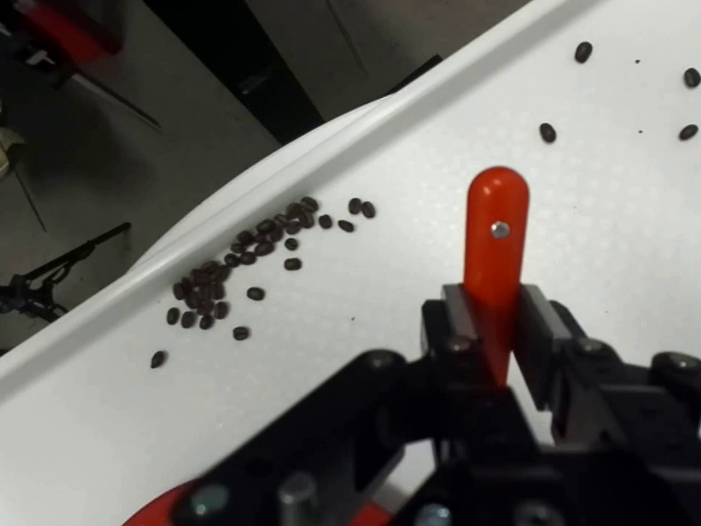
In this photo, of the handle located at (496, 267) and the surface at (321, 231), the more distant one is the surface at (321, 231).
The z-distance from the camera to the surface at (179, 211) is 49 in.
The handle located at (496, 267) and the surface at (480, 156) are 8 in apart.
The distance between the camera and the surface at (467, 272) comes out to 6 in.
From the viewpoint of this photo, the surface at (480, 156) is 13 in away.
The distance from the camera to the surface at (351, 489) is 4 in.
